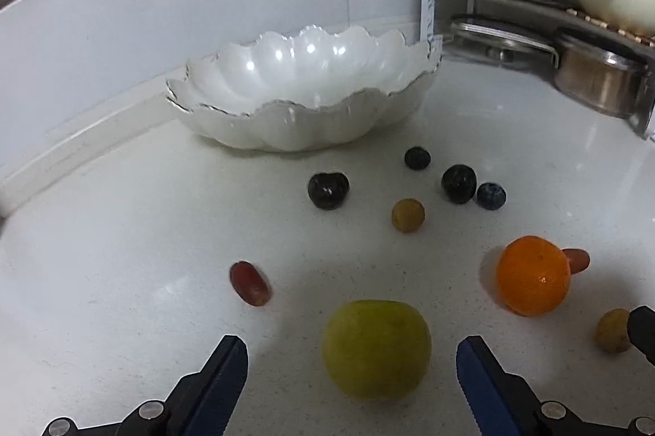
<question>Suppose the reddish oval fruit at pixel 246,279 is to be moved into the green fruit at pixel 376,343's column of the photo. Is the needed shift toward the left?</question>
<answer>no</answer>
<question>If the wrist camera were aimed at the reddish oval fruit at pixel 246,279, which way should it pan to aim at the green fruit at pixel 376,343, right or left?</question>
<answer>right</answer>
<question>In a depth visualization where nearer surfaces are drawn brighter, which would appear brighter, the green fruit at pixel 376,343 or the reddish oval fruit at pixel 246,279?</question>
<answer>the green fruit</answer>
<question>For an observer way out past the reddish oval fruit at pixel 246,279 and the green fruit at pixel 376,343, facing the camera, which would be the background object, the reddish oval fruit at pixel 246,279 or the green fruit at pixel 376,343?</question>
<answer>the green fruit</answer>
